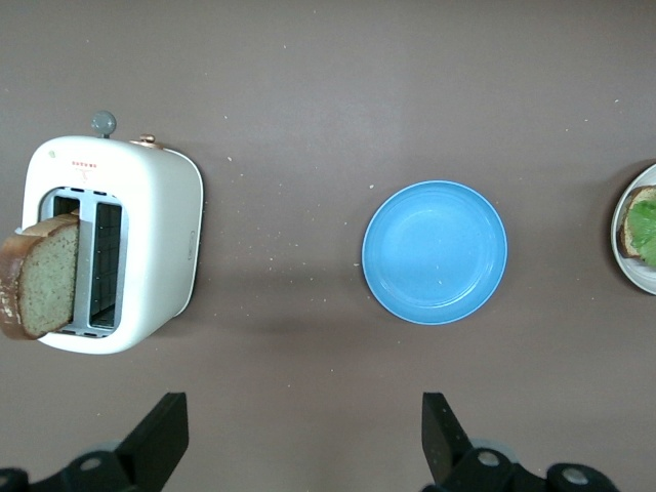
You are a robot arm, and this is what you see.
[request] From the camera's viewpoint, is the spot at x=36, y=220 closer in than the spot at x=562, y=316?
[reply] yes
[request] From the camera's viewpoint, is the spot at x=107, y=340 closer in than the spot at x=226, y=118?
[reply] yes
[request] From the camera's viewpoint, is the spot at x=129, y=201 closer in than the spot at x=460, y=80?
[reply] yes
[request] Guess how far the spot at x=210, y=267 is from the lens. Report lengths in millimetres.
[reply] 560
